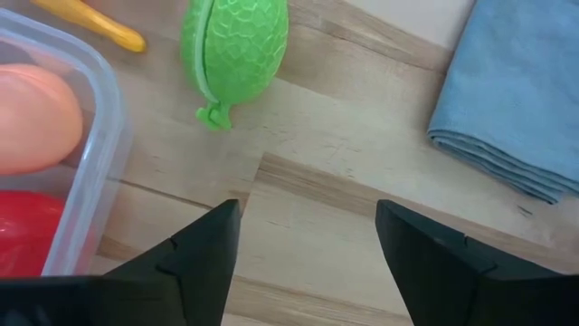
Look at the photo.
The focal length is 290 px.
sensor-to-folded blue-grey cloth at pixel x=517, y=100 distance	185 millimeters
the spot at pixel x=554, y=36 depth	190 millimeters
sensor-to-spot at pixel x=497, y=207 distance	197 millimeters
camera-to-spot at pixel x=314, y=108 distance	181 millimeters
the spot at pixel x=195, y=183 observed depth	174 millimeters
